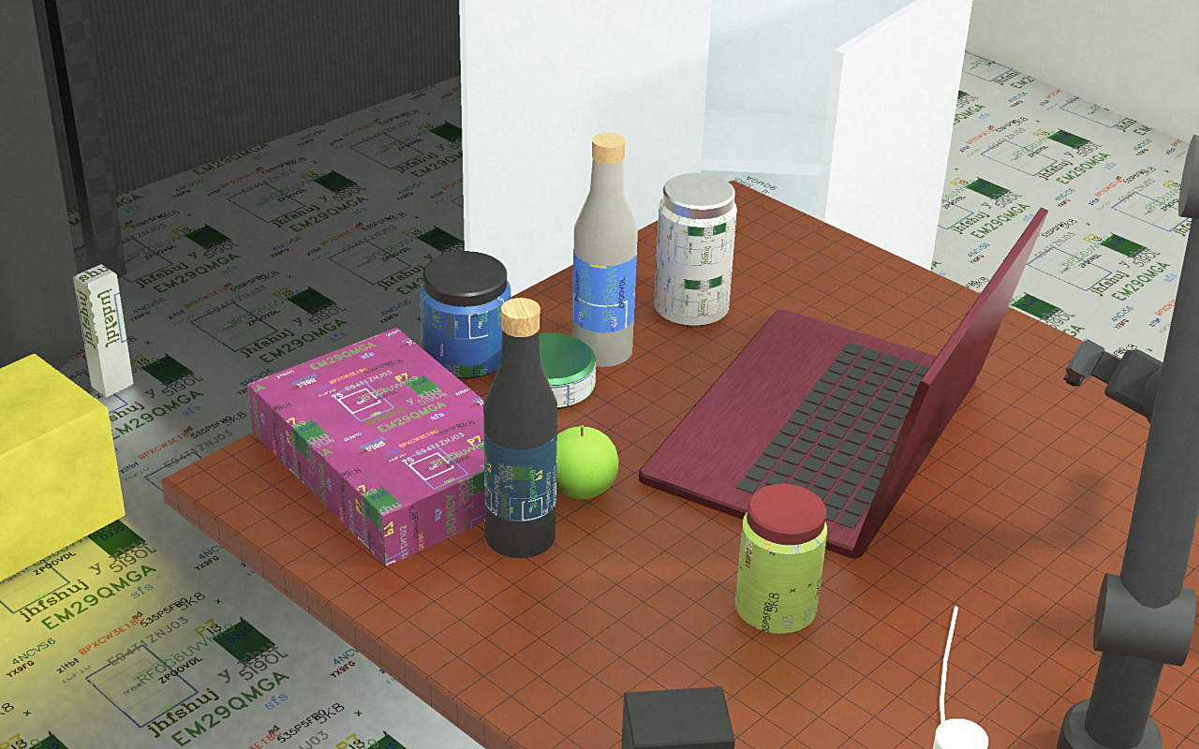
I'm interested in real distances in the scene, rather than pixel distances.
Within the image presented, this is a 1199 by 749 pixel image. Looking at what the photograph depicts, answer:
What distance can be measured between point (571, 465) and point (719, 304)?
32.8cm

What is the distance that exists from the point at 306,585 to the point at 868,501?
48.7cm

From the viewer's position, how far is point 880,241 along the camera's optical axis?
2387 mm

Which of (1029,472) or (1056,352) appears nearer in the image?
(1029,472)

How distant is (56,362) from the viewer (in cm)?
307.6

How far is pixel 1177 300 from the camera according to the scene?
3.883 ft

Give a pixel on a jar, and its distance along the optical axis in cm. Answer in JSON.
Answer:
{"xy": [695, 249], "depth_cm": 173.4}

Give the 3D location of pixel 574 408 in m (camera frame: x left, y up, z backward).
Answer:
(0.023, -0.032, -1.674)

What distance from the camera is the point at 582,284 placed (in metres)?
1.687

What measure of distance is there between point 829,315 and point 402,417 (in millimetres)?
490

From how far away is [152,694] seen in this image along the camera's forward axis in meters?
2.466

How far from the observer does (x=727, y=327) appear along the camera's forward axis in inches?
70.64

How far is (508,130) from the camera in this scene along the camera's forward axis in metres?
2.469

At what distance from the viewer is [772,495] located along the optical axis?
140.2 cm

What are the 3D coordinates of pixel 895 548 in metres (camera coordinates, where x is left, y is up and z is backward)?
(-0.252, -0.148, -1.522)

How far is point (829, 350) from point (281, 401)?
0.534 m

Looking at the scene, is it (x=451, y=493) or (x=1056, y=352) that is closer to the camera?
(x=451, y=493)

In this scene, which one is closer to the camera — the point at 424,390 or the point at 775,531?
the point at 775,531
